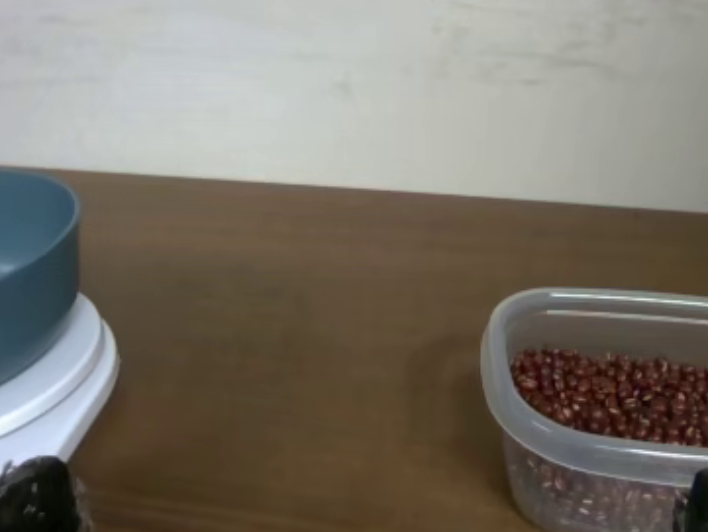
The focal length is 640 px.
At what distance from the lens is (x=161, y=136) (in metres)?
0.636

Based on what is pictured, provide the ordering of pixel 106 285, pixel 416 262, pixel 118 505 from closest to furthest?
pixel 118 505 < pixel 106 285 < pixel 416 262

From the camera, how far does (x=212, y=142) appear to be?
632 millimetres

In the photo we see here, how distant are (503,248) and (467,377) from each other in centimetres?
17.5

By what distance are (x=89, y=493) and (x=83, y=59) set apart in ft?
1.460

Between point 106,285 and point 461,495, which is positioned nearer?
point 461,495

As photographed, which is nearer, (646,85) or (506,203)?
(646,85)

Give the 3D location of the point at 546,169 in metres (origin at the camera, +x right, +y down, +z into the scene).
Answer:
(0.184, -0.092, 0.599)

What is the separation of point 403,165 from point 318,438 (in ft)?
1.124

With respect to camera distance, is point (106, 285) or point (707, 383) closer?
point (707, 383)

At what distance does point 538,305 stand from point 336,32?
1.151ft

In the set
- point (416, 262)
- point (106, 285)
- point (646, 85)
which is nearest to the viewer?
point (106, 285)

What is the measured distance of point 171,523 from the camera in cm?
29.4

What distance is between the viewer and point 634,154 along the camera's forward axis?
58.0cm

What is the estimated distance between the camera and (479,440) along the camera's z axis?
0.339 metres

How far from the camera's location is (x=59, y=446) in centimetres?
30.9

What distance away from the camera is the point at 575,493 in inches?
10.29

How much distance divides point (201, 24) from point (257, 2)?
0.187 ft

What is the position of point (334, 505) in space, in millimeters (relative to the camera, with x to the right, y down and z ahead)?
(-9, 113, 302)

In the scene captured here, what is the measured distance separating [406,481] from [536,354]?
0.092m

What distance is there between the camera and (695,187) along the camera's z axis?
0.588 meters

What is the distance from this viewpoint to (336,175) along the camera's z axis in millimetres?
632

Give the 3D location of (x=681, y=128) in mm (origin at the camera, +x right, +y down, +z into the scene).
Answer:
(299, -125, 563)
